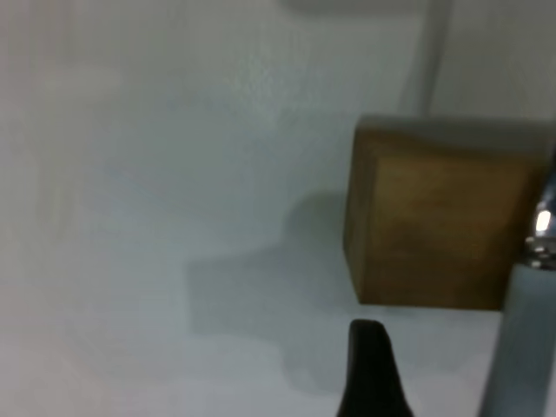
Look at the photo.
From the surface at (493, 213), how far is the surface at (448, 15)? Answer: 47 millimetres
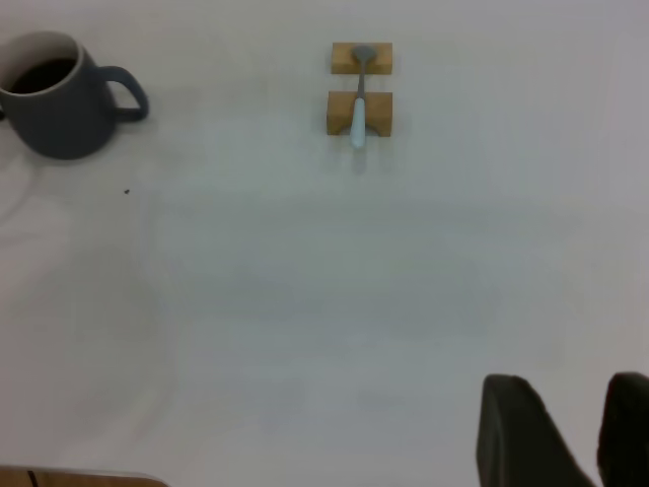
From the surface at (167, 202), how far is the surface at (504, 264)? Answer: 297 millimetres
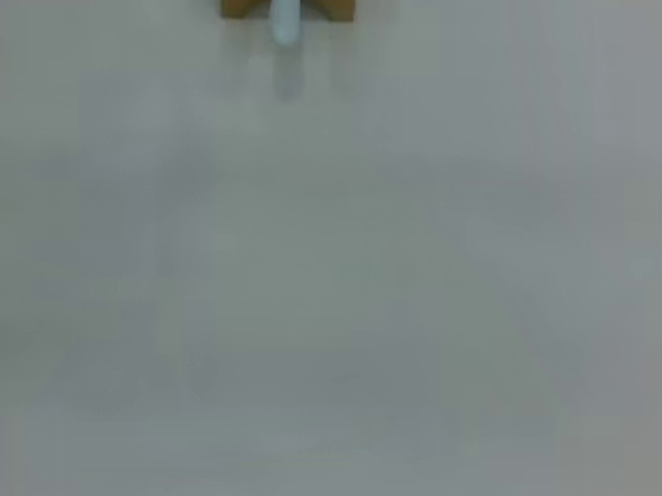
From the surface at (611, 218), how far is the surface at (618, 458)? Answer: 103 millimetres
